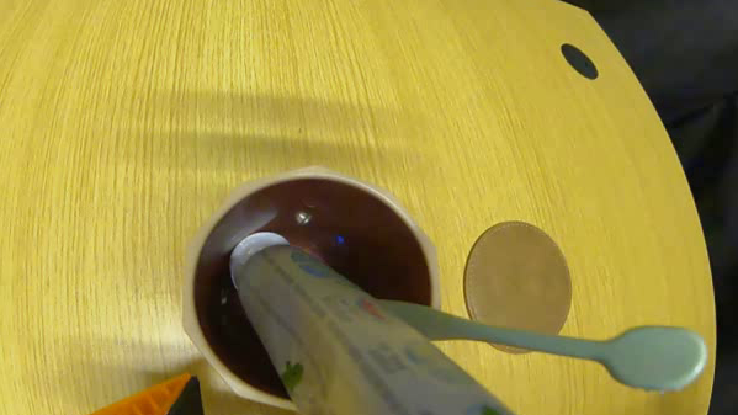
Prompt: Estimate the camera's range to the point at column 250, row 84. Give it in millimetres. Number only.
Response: 255

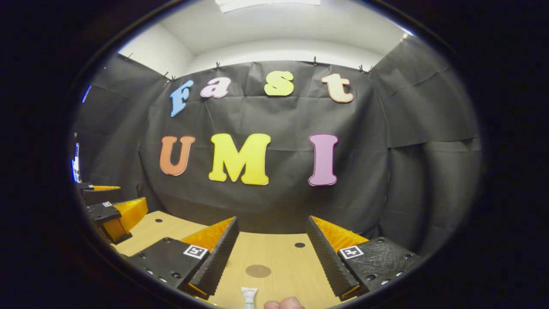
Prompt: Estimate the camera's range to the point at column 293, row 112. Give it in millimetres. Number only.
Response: 851

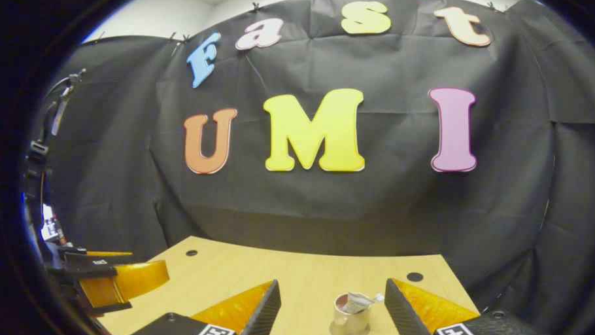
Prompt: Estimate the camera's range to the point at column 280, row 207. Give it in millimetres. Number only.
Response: 784

